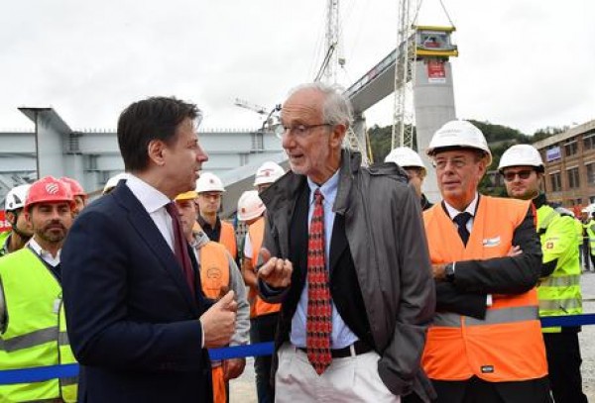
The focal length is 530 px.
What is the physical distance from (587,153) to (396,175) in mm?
56505

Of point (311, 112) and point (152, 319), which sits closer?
point (152, 319)

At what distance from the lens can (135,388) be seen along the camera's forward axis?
1.79 metres

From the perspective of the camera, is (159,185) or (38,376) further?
(38,376)

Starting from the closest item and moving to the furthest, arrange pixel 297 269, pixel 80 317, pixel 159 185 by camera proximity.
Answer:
pixel 80 317, pixel 159 185, pixel 297 269

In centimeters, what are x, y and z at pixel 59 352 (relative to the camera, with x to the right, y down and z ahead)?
(-130, 83, 288)

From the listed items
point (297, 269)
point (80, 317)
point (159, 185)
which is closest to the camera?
point (80, 317)

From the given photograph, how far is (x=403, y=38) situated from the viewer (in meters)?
54.7

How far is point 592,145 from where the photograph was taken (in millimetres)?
50844

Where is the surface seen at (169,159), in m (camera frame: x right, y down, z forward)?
(-0.48, -0.16, 1.98)

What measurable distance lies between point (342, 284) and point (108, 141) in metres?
15.4

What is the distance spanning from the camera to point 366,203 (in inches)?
89.6

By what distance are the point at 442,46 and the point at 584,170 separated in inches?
822

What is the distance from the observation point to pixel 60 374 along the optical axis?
281 cm

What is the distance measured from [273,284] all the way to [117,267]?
70 centimetres

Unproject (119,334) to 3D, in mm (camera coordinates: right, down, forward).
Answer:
(-562, 420, 1670)

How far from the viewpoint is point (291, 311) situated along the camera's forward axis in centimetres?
243

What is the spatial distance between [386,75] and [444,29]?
22.9 feet

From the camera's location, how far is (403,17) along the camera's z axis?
57250 mm

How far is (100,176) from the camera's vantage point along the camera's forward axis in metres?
16.7

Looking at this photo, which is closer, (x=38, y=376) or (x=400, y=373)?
(x=400, y=373)

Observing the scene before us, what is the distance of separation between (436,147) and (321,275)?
1.06 m

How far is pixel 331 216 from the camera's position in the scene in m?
2.39
